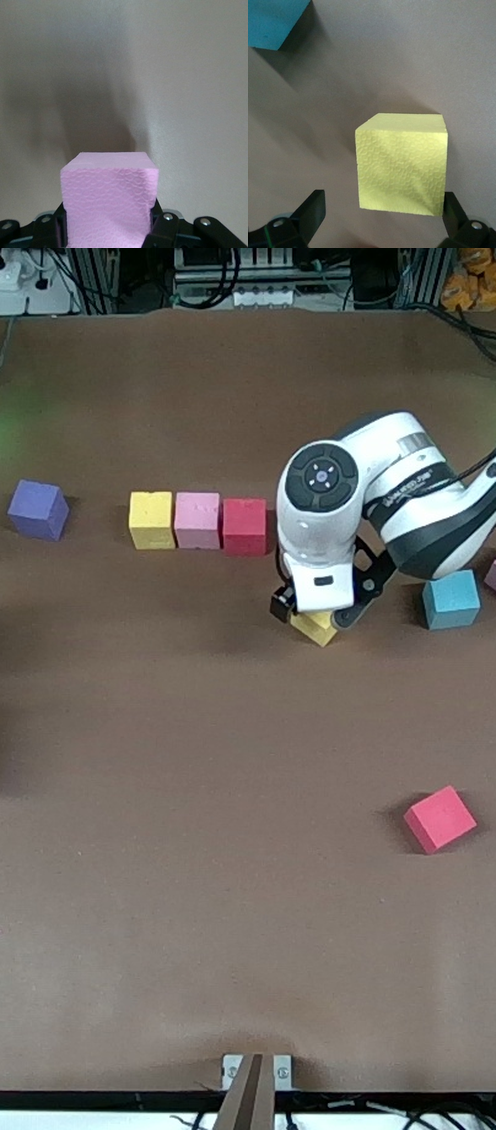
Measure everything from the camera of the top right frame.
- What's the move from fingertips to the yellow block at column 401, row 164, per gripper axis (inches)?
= right by 0.5, then up by 1.6, then back by 1.4
